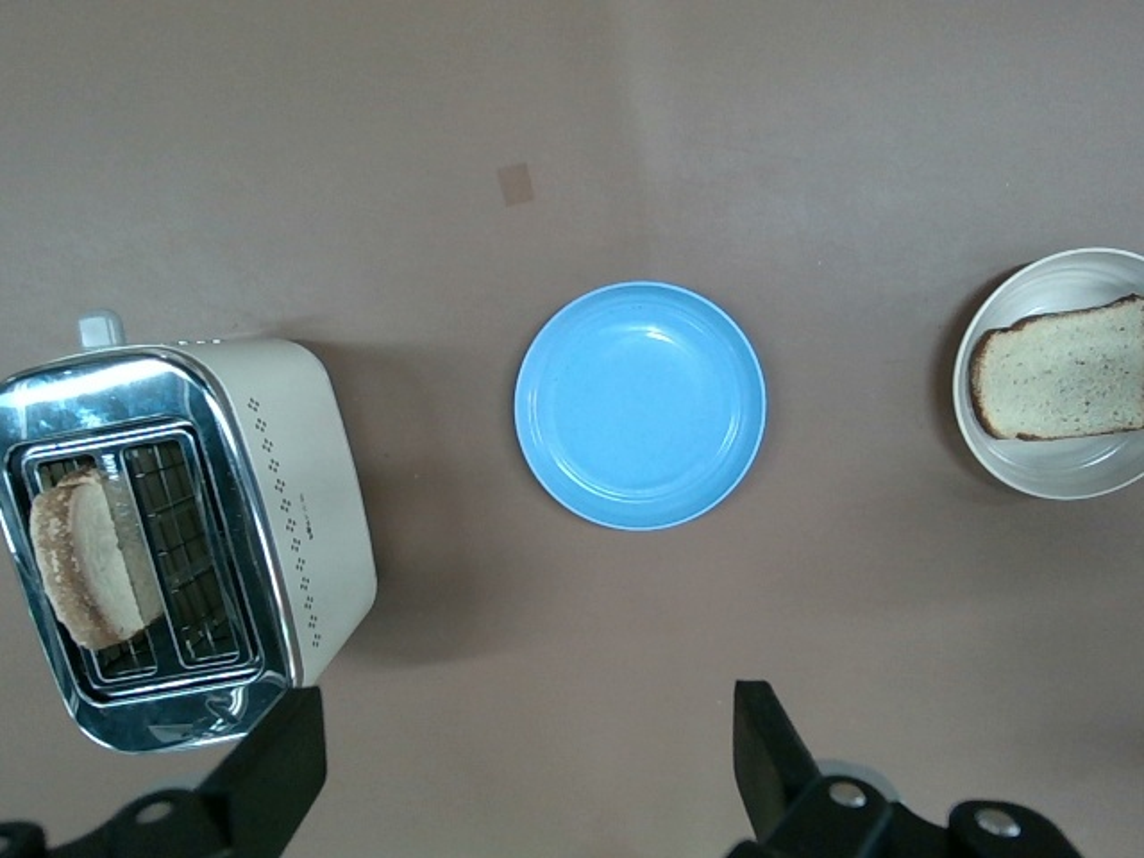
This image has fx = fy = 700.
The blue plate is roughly 0.200 meters across.
